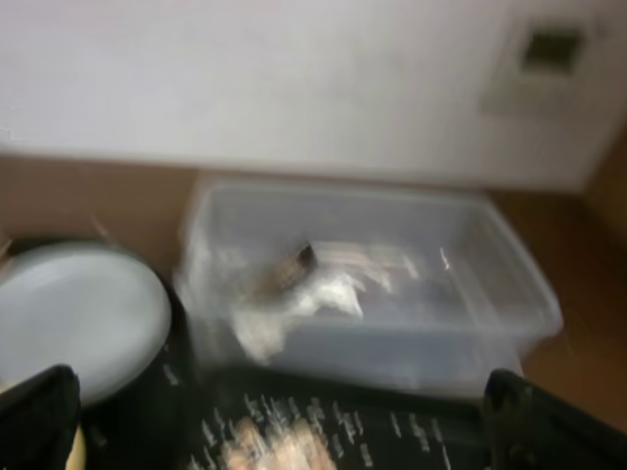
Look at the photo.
Query: What's the distance from my viewpoint to the surface at 197,125?
Result: The depth is 25.0 inches.
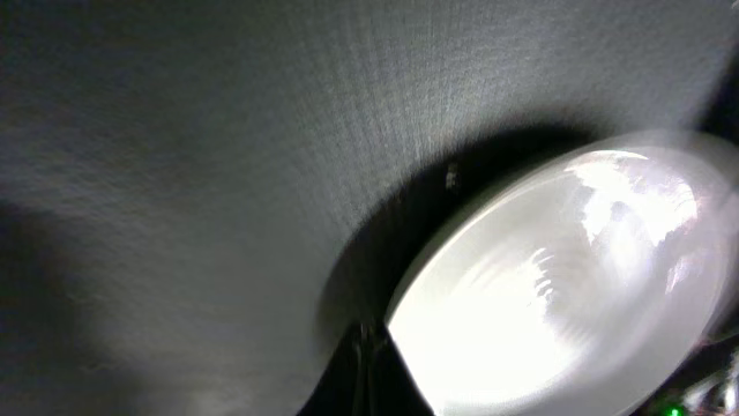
Query: What's the distance from my viewpoint to the surface at 353,195?
Result: The depth is 5.1 inches.
